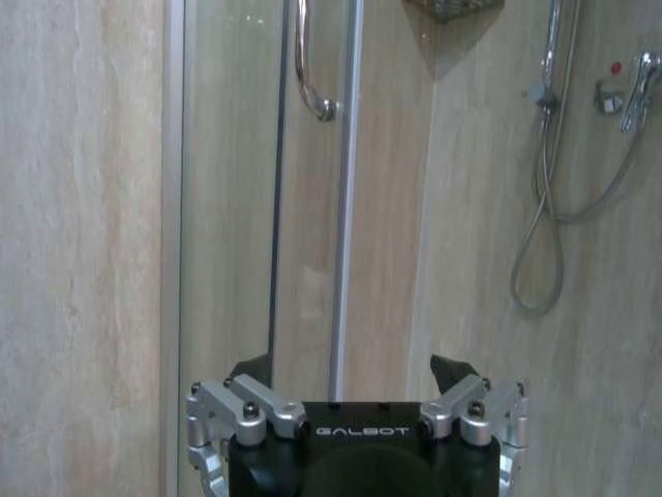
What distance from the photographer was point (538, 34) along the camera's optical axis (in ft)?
3.043

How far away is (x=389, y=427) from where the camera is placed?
0.444 ft

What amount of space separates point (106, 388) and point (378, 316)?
0.748 meters

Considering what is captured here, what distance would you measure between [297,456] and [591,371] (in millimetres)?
985

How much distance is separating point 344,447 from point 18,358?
700 millimetres

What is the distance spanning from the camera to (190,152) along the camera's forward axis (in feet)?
2.069

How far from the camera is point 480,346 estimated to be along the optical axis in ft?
3.437

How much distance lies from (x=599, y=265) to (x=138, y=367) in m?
1.073

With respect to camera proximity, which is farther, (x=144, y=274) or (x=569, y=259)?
(x=569, y=259)

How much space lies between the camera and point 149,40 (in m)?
0.623

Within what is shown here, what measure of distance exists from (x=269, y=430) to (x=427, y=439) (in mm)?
63

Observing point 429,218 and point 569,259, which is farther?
point 429,218

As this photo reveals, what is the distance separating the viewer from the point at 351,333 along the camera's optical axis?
1029mm

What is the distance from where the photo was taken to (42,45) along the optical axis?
0.536 m

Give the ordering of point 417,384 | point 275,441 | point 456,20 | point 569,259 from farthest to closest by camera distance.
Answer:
point 417,384, point 456,20, point 569,259, point 275,441

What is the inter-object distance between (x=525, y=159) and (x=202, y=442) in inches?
40.71

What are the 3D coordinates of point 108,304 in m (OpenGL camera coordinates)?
(-0.428, -0.075, -0.636)

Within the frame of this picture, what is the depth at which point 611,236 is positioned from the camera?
81.0 centimetres

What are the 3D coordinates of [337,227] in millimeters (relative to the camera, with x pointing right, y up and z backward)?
(4, 20, -365)

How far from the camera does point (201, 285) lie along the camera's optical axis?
0.622 meters

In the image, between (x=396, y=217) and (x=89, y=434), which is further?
(x=396, y=217)

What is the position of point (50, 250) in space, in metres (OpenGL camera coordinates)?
(-0.485, 0.002, -0.573)

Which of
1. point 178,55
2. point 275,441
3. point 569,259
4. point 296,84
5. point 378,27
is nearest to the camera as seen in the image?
point 275,441
